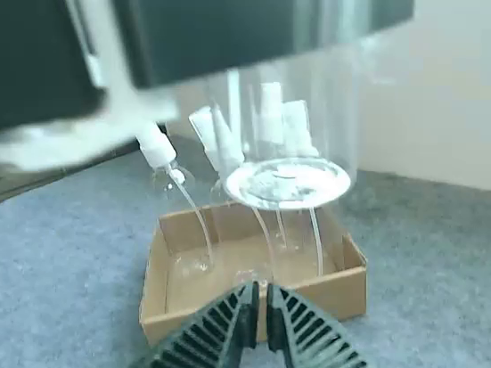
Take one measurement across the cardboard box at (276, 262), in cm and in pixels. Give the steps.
Physical size ≈ 16.0 cm
Opposite edges: (145, 280), (359, 252)
Size in pixels = √((359 - 145)² + (280 - 252)²) = 216 px
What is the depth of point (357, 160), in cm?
52.6
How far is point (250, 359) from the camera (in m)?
0.272
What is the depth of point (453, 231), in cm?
37.6
